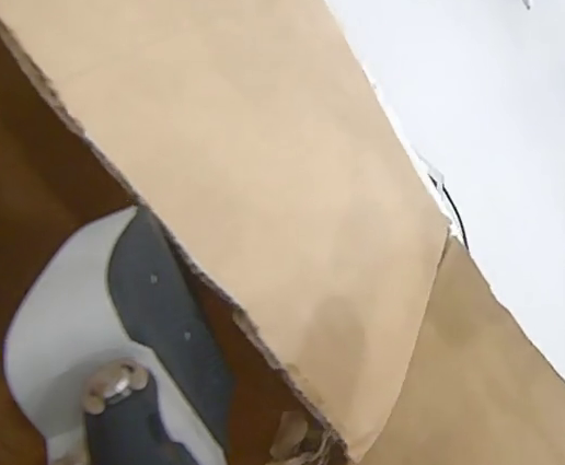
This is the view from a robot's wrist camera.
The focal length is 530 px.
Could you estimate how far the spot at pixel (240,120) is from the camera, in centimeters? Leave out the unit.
15.5
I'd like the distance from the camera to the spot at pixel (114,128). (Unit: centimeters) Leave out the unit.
13.0
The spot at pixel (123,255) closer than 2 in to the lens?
no
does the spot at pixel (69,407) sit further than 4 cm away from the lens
yes
